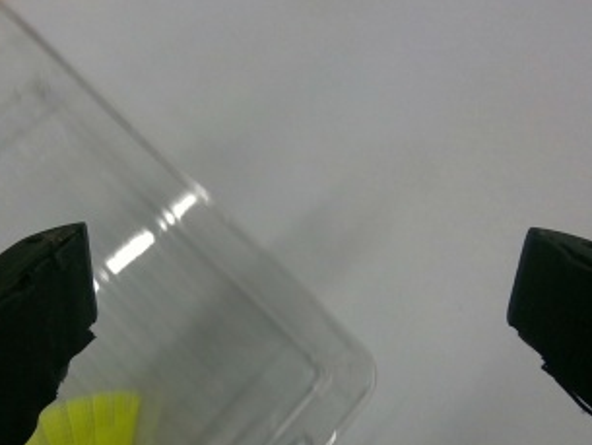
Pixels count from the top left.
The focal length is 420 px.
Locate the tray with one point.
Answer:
column 239, row 313
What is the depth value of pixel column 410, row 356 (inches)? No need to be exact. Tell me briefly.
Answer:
Close to 9 in.
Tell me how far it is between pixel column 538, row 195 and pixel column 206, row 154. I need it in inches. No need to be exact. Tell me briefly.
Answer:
Looks like 8 in.
